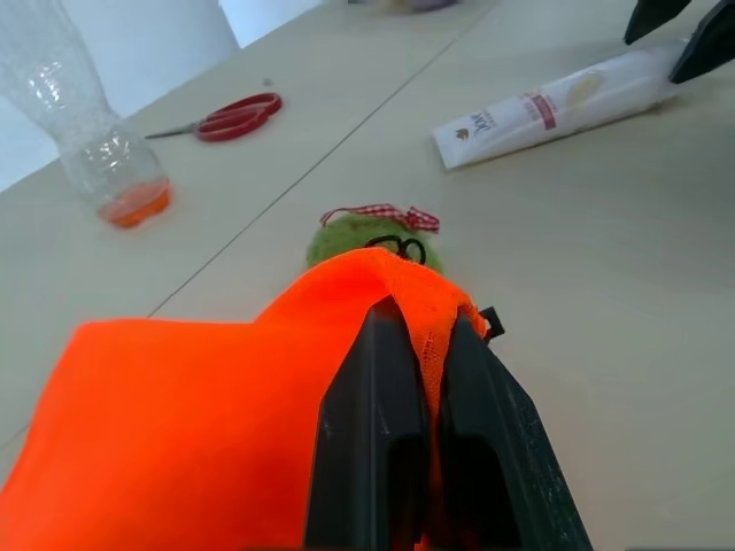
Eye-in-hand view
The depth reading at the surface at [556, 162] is 25.8 cm.
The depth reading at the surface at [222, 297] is 25.0 cm.
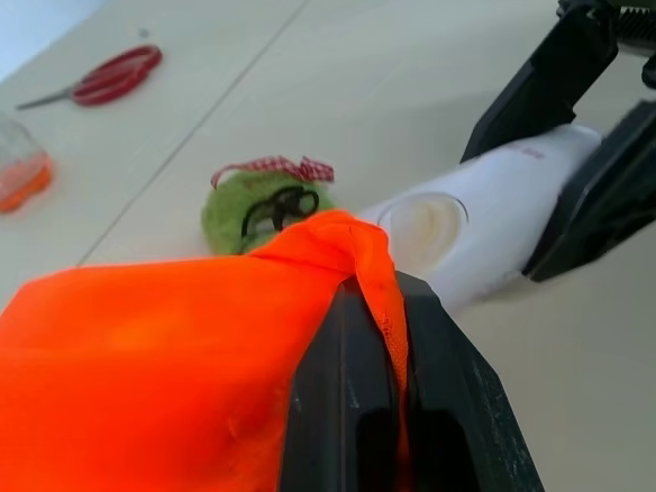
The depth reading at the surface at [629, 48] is 14.0 cm.
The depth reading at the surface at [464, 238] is 11.2 cm.
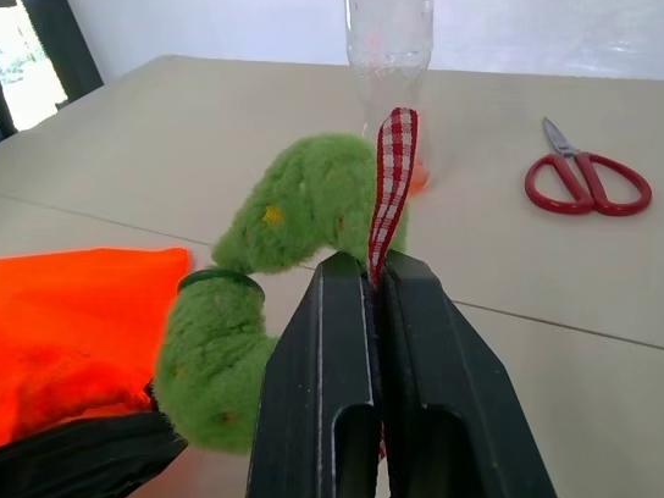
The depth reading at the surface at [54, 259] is 39.3 cm.
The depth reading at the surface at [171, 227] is 43.6 cm.
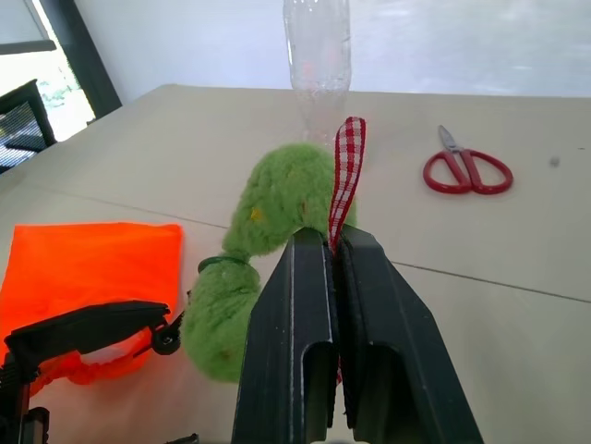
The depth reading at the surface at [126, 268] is 34.6 cm.
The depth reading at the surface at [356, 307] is 6.5 cm.
